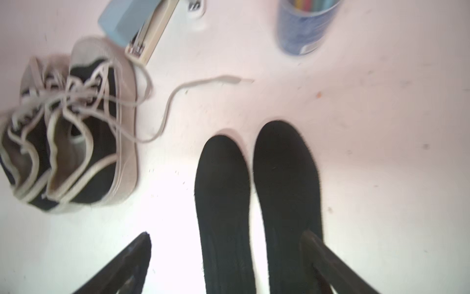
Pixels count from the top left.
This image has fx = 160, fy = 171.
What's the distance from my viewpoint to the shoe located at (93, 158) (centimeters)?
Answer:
20.3 cm
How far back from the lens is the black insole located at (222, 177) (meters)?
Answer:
0.228 m
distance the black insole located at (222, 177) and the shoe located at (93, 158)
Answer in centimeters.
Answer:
16.2 cm
